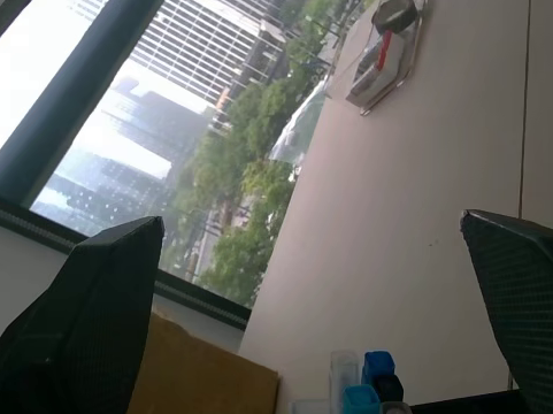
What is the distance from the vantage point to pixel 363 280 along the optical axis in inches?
13.96

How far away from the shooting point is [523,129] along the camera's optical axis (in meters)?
0.269

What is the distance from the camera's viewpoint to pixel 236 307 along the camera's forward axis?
0.877 m

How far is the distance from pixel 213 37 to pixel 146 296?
1.067 metres

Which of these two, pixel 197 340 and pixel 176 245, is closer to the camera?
pixel 197 340

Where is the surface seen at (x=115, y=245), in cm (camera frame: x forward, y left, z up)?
(7.7, 2.7, -0.7)

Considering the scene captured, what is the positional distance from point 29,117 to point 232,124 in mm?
484

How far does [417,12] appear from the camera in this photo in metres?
0.515

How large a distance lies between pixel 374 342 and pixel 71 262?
26.1 cm

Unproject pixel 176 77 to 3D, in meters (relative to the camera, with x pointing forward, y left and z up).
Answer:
(1.023, 0.228, 0.296)

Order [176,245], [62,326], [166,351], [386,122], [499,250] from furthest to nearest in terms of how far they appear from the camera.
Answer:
1. [176,245]
2. [386,122]
3. [166,351]
4. [499,250]
5. [62,326]

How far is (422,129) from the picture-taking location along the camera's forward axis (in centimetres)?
39.0

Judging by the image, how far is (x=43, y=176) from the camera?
2.528 ft

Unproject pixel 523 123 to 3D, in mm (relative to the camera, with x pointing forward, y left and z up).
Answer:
(272, -148, 50)

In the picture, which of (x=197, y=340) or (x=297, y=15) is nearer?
(x=197, y=340)

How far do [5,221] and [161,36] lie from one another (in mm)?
560

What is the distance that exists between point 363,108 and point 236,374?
336 millimetres

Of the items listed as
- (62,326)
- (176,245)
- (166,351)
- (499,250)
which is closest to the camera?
(62,326)

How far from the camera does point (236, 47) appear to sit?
109.6 cm

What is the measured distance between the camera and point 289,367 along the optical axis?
0.404 m

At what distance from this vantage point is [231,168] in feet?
3.668

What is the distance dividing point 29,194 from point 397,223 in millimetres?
646

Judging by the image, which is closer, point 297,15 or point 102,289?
point 102,289
